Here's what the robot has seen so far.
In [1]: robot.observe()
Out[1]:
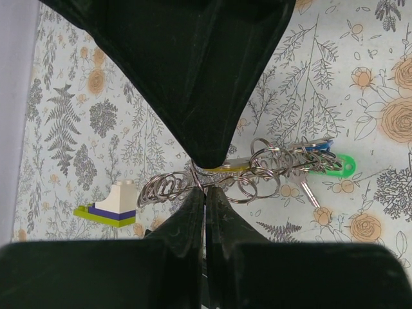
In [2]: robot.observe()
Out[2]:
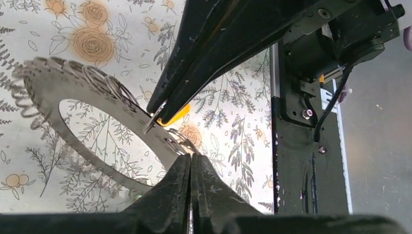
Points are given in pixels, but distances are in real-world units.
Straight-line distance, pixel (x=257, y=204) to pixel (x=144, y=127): two hundred thirty-five millimetres.
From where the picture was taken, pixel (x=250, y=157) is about three hundred sixty-four millimetres away.
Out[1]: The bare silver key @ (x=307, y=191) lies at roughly two hundred eighty-one millimetres from the camera.
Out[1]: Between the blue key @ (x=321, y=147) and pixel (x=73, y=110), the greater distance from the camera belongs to pixel (x=73, y=110).
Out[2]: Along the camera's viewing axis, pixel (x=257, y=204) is three hundred forty-seven millimetres out.
